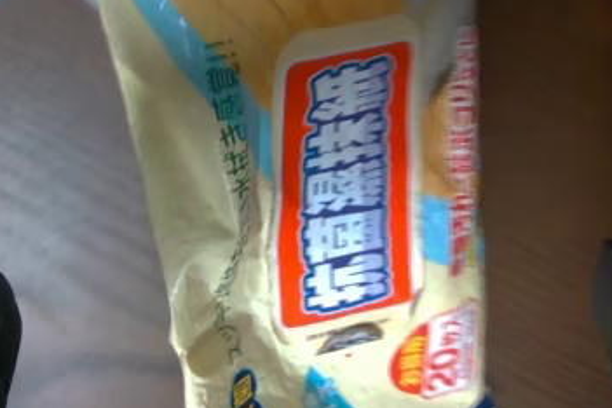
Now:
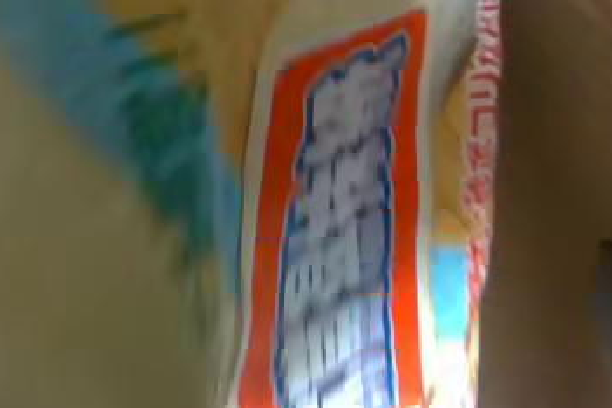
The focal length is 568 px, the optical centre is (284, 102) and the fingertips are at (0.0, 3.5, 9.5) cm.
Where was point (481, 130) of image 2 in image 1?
[461, 123]
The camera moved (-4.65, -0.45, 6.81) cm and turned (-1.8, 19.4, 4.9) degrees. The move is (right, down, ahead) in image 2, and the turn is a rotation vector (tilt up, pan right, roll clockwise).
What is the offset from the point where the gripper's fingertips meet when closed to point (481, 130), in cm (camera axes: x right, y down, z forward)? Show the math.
Same point in image 1: (461, 123)
Lens distortion: small
With the camera's turn undone = (461, 123) rotated by (1.8, -19.4, -4.9) degrees = (264, 98)
Disparity in x = 264 - 481 = -217 px
Pixels from centre = 264 - 284 = -20 px
Depth = (focal length * move right - pixels from centre * move ahead) / disparity = (568 * (-4.65) - (-20) * 6.81) / (-217) = (-2641.2 - (-136.2)) / (-217) = -2505 / (-217) = 11.5 cm
Right of the camera = (x - centre x) * depth / focal length = (481 - 284) * 11.5 / 568 = 4.0 cm
Down from the camera = (y - centre y) * depth / focal length = (130 - 102) * 11.5 / 568 = 0.6 cm
From the fingertips = (right, down, depth) - fingertips = (4.0, 0.6, 11.5) - (0.0, 3.5, 9.5) = (4.0, -2.9, 2.0) cm
Between the fingers? no
